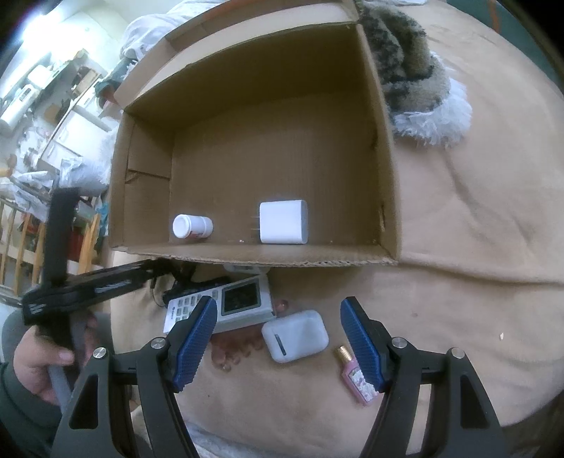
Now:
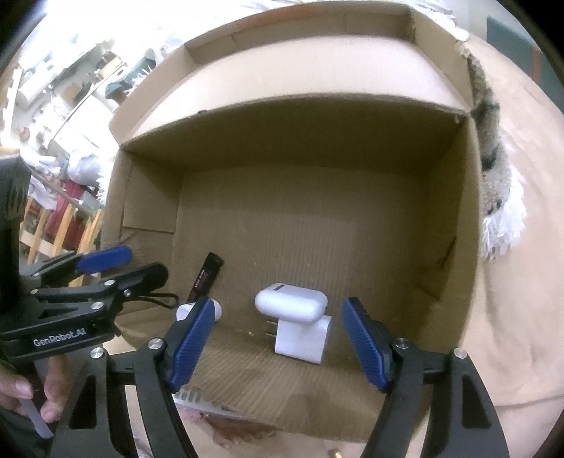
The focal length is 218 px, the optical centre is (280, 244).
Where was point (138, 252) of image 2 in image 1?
[141, 192]
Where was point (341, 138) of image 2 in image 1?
[284, 66]
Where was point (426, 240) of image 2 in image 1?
[370, 125]
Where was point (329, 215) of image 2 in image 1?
[291, 128]
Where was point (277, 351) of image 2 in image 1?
[263, 240]
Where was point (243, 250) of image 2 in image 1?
[228, 172]
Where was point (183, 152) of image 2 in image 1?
[175, 106]
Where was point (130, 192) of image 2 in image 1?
[134, 144]
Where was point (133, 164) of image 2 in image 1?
[135, 123]
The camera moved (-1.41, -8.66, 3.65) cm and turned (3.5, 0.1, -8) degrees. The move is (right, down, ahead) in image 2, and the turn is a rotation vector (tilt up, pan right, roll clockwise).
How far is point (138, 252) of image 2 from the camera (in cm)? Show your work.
Same point in image 1: (141, 192)
Lens distortion: too large to triangulate
Estimated depth: about 20.6 cm
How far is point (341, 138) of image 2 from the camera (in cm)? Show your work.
Same point in image 1: (284, 66)
Lens distortion: too large to triangulate
Estimated depth: about 12.8 cm
